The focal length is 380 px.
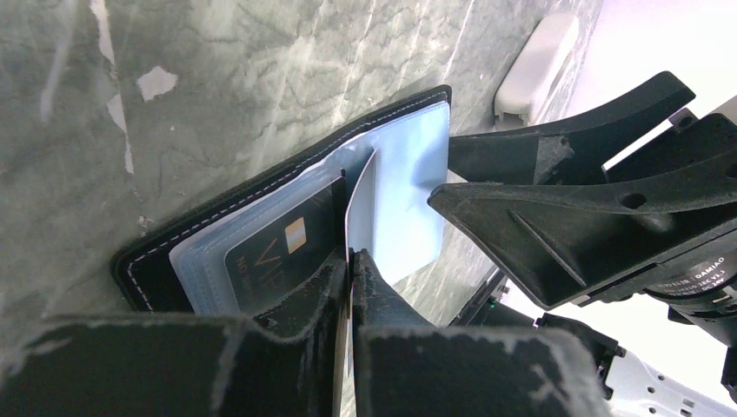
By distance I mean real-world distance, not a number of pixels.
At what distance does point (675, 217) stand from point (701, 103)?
1.669 feet

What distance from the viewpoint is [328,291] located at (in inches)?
3.84

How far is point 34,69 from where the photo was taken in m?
0.068

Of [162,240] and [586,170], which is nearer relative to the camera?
[162,240]

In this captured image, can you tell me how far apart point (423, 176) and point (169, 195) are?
0.398 feet

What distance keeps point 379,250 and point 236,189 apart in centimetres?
8.8

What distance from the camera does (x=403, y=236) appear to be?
7.70 inches

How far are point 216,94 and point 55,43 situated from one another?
0.034m

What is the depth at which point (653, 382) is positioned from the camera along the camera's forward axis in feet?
1.216

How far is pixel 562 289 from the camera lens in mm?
178

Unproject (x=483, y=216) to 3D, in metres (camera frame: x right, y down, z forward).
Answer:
(0.053, 0.003, 0.172)

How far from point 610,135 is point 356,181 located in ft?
0.448

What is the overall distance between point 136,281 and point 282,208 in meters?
0.045

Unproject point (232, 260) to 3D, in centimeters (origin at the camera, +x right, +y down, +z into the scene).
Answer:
(-4.0, 1.5, 11.1)

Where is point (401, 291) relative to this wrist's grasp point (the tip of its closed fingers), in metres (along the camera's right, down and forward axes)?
(0.029, 0.037, 0.103)

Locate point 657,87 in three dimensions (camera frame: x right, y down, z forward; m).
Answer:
(0.143, -0.061, 0.182)

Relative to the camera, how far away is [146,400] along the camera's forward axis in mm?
30

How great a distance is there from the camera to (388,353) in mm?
33

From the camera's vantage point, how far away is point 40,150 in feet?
0.237

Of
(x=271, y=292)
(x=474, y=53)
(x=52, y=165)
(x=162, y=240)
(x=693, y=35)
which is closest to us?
(x=52, y=165)

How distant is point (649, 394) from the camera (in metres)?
0.365

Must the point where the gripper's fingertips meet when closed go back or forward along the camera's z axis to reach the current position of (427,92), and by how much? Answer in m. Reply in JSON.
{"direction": "forward", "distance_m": 0.027}

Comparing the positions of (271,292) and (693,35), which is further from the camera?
(693,35)

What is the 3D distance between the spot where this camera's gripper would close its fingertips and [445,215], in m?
0.054

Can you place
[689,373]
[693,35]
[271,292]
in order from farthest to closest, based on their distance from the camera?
[689,373]
[693,35]
[271,292]

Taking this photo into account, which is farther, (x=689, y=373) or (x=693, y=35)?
(x=689, y=373)

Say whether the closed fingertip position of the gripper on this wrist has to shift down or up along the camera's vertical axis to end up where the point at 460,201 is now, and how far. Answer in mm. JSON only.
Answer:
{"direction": "up", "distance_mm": 21}
